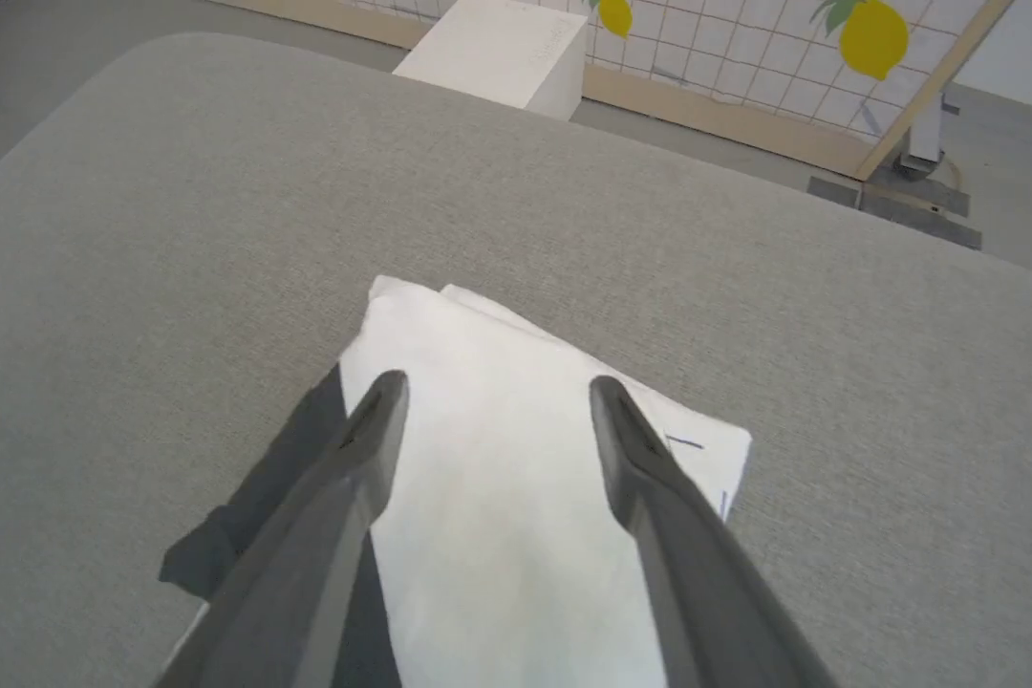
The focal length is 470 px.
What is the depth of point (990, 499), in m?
0.188
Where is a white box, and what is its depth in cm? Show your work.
Location: (503, 49)
Opposite edges: (430, 29), (582, 70)
Size in the image = √((582 − 430)² + (70 − 29)²) = 157 px
Physical size ≈ 25.1 cm
Depth = focal length × physical size / size in the image = 470 × 25.1 / 157 = 75.1 cm
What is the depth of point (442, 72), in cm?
68.9
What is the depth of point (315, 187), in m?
0.305
